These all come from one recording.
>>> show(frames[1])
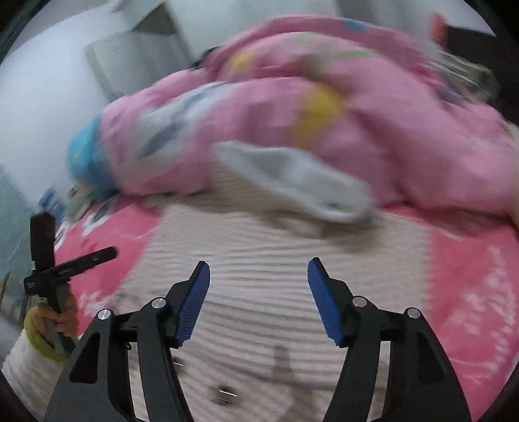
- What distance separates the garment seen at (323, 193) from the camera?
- About 240 millimeters from the camera.
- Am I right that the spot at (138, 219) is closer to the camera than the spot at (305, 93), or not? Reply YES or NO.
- NO
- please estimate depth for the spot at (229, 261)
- Roughly 294 millimeters.
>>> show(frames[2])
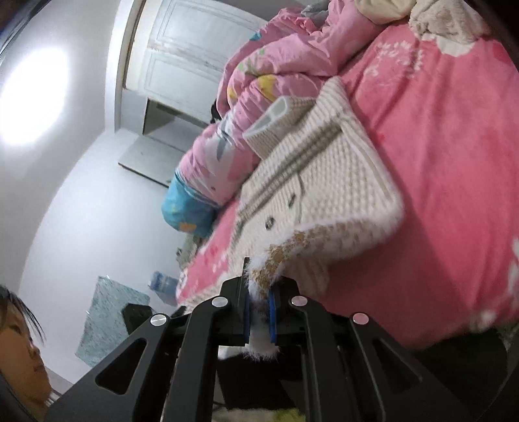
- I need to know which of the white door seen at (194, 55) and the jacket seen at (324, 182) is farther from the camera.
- The white door, it's more distant.
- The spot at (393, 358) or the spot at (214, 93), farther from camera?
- Farther: the spot at (214, 93)
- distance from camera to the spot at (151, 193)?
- It's 2661 millimeters away.
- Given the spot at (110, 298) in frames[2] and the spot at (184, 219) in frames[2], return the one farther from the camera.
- Farther: the spot at (110, 298) in frames[2]
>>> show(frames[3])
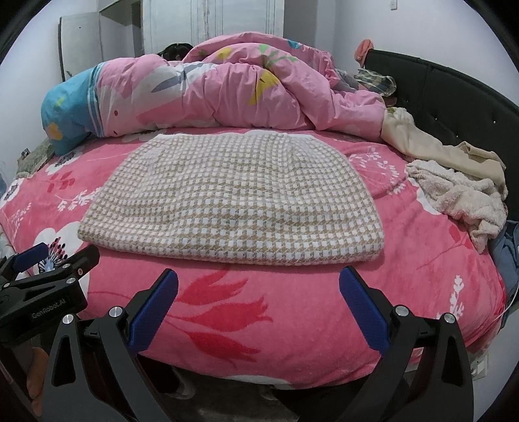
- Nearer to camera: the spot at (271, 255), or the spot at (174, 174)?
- the spot at (271, 255)
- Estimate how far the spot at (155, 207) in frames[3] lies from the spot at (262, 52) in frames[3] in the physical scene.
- Just about 539 millimeters.
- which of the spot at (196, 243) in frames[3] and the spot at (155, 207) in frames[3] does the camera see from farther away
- The spot at (155, 207) in frames[3], it's more distant.
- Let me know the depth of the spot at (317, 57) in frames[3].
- About 575 millimeters from the camera.
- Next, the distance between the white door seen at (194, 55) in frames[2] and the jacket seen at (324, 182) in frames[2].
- Straight line: 2543 millimeters.
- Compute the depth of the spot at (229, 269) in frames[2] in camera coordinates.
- 494 millimeters.
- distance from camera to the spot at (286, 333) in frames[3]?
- 189 millimeters or so.
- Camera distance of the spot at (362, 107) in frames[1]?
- About 236 millimeters.
